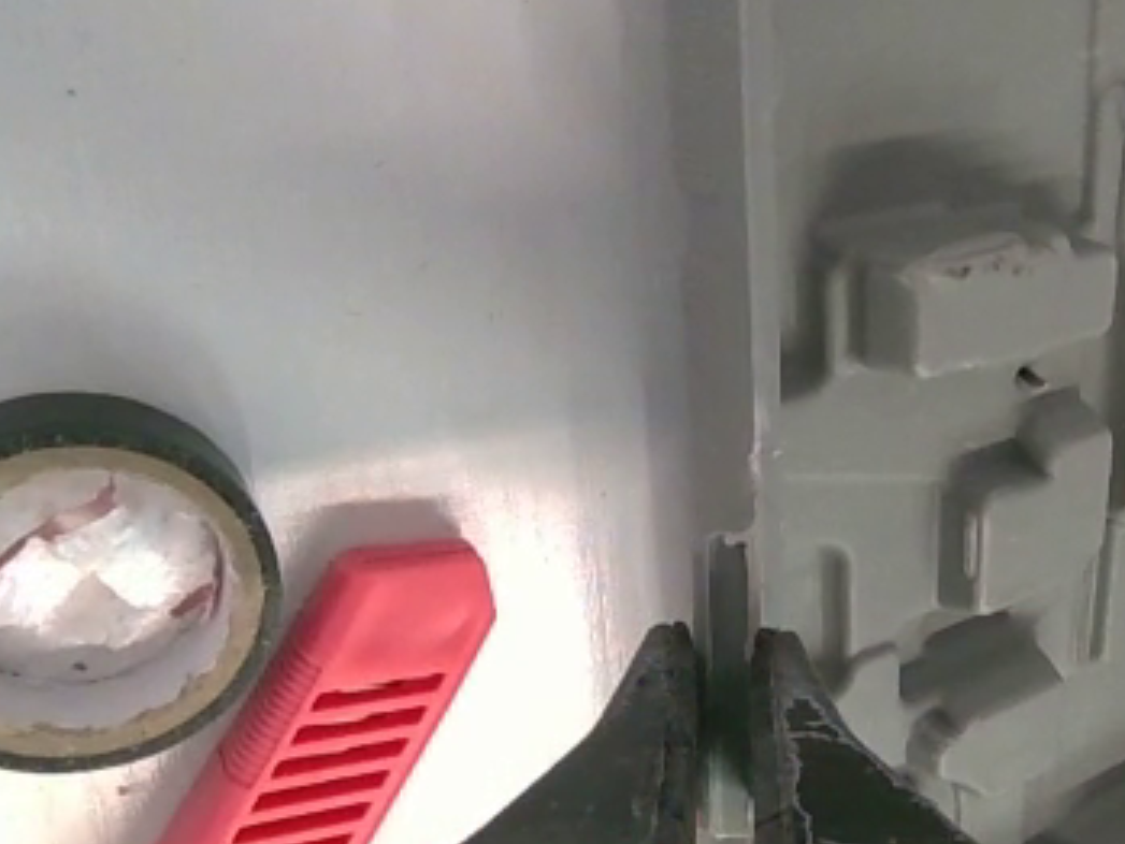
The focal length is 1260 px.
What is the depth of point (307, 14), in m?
0.136
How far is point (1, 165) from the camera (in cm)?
12.8
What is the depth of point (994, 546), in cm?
18.8
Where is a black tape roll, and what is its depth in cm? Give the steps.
Location: (66, 584)
Edge pixels: (66, 394), (66, 771)
Size in the image = 771 - 394 = 377 px
Real size: about 4.3 cm
Distance = focal length * real size / size in the image = 1260 * 4.3 / 377 = 14.4 cm
